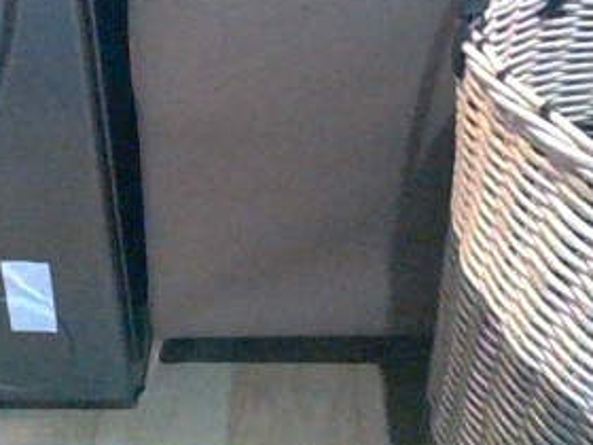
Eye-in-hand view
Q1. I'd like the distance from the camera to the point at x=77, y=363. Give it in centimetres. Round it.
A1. ~75 cm.

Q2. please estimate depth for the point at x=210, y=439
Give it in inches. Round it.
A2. ~31 in.

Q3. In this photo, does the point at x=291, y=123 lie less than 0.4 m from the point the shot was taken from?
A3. No.

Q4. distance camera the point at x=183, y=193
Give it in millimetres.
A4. ~679 mm.

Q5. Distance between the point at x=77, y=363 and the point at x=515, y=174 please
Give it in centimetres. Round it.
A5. ~48 cm.

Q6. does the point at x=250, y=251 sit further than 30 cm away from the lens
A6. Yes.

